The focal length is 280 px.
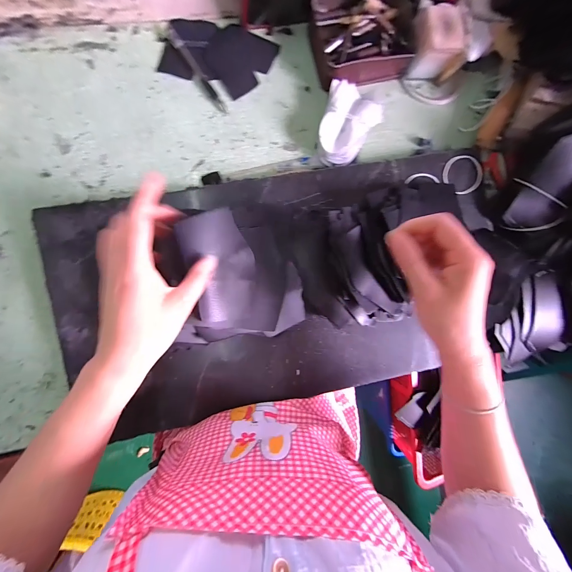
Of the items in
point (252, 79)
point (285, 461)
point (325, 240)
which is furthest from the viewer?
point (252, 79)

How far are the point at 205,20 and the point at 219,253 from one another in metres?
0.35

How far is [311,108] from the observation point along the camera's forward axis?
0.39 metres

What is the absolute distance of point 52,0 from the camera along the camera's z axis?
12.90 inches

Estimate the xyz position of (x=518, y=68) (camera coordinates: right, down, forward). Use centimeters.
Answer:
(33.3, -31.1, 39.5)

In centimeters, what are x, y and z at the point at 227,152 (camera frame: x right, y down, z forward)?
(-8.1, -18.4, 38.2)

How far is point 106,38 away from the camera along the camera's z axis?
364 mm

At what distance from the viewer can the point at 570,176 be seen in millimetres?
351

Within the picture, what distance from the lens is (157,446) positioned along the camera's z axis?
1.304 feet

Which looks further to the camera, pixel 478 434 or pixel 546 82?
pixel 546 82

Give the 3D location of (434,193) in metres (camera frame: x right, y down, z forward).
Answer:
(0.204, -0.127, 0.379)

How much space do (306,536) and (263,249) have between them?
25.0 centimetres

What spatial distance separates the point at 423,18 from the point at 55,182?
51.6 cm

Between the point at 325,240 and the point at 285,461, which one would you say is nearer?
the point at 285,461

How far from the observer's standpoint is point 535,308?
38.3 centimetres

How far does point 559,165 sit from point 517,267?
0.439ft

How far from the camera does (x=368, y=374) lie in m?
0.39

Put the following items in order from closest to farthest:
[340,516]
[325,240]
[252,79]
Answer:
[340,516] → [325,240] → [252,79]

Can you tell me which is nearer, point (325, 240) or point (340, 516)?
point (340, 516)

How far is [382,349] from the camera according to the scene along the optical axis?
385mm

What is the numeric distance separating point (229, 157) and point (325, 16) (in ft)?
0.70

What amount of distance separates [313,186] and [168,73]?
24.9 centimetres

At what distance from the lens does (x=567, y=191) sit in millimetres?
376
